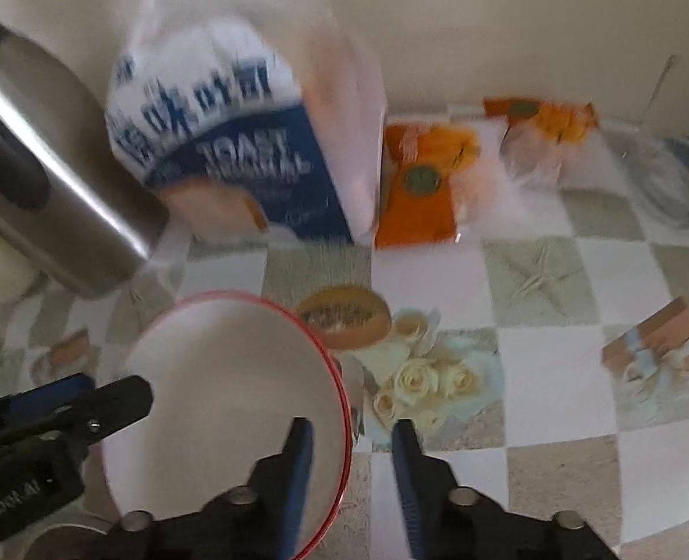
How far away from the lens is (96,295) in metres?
0.248

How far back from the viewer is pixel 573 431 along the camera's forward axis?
0.465 feet

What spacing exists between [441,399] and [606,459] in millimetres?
98

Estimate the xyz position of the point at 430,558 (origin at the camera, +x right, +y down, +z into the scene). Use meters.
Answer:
(0.019, 0.058, 0.057)

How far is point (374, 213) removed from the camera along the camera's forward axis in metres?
0.203

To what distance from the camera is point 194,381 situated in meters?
0.145

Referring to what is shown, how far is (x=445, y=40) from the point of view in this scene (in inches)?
9.02

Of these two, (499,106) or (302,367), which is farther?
(499,106)

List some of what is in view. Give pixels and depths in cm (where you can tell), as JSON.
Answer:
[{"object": "steel jug", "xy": [34, 157]}, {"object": "toast bag", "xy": [237, 157], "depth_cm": 15.5}]

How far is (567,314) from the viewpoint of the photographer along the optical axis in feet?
0.568

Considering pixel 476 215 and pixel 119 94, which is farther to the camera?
pixel 476 215

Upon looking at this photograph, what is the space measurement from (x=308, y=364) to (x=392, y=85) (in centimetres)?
25.1

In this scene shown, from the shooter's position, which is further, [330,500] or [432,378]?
[432,378]

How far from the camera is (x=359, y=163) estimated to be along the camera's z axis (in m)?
0.175

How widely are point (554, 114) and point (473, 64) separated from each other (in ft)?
0.279

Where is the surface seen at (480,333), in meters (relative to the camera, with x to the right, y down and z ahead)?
(0.072, 0.027, 0.178)

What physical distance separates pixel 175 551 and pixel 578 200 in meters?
0.281

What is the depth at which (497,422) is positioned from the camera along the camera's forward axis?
6.03 inches
